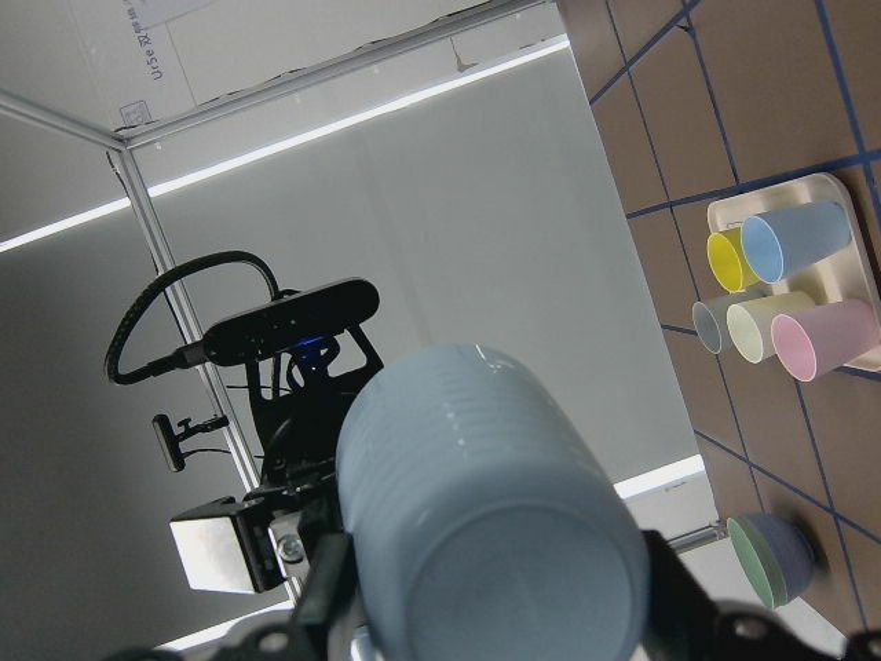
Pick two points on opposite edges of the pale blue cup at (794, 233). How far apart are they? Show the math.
Physical size: about 6.4 cm
Edges: (787, 207), (805, 267)
Size in the image = sqrt((805 - 787)^2 + (267 - 207)^2) = 63 px
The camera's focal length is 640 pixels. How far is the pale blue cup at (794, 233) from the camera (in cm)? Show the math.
Distance from the camera = focal length * physical size / size in the image = 640 * 6.4 / 63 = 65.0 cm
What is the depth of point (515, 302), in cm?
238.0
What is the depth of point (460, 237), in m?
2.350
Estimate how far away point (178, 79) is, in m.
2.298
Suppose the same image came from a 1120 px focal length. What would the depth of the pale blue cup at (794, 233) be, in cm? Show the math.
Distance from the camera = focal length * physical size / size in the image = 1120 * 6.4 / 63 = 113.8 cm
